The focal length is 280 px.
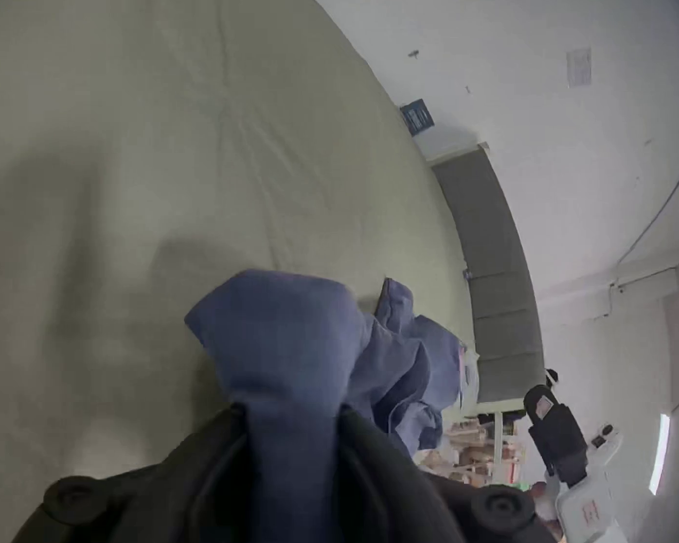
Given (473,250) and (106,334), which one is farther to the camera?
(473,250)

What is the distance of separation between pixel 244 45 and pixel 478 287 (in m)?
1.09

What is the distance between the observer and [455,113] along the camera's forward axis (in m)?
1.10

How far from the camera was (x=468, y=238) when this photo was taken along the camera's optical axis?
111.5 centimetres

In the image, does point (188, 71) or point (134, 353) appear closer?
point (134, 353)

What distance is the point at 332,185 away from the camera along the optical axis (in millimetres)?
269

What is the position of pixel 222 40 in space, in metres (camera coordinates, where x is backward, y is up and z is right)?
(-0.166, 0.199, -0.089)

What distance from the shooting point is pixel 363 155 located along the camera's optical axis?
0.38 m

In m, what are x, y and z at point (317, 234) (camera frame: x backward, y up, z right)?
(-0.222, 0.030, -0.017)

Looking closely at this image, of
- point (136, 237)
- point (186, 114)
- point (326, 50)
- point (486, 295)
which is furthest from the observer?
point (486, 295)

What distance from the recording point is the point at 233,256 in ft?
0.46

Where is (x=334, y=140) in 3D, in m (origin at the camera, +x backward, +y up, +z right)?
(-0.304, 0.155, -0.002)

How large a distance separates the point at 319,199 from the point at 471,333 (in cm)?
92.5

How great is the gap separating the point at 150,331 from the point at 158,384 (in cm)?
2.2

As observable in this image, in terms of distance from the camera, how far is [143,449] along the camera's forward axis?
0.07m

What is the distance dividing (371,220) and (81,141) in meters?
0.30

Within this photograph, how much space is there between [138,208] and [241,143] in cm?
9.2

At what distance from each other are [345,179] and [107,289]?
0.874 feet

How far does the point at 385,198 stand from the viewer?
0.42 m

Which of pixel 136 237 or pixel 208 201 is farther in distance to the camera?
pixel 208 201

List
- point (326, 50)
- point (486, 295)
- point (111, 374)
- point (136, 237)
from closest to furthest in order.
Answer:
point (111, 374) → point (136, 237) → point (326, 50) → point (486, 295)

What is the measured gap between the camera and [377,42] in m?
0.79

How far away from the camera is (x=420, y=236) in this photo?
58.7 centimetres
